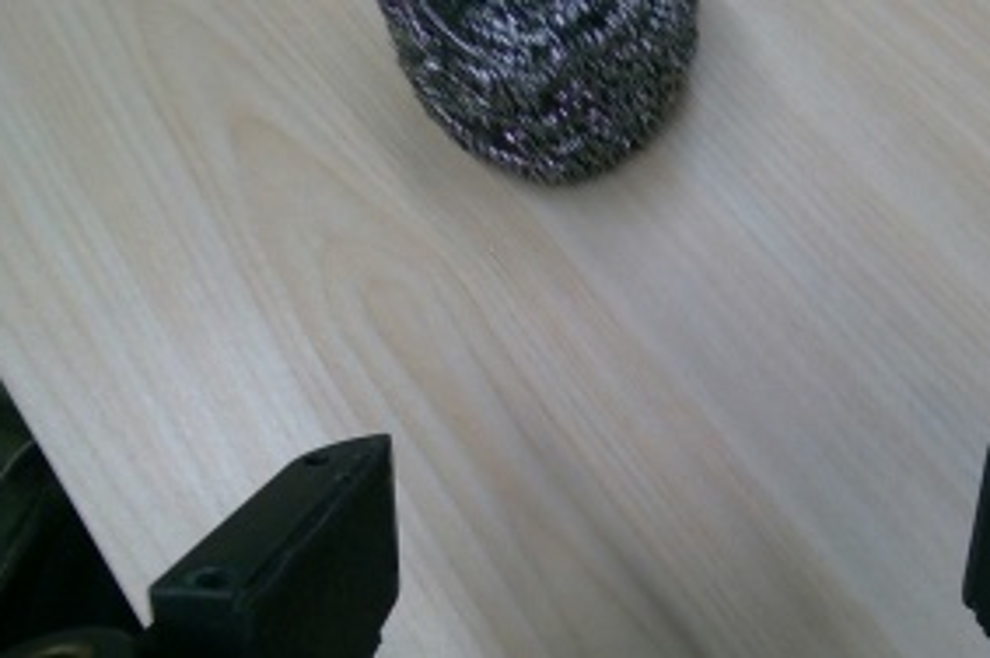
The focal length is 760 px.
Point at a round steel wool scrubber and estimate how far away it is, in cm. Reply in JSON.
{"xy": [550, 78], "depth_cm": 12.7}
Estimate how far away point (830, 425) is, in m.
0.14
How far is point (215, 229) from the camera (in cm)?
15.9
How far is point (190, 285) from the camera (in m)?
0.16
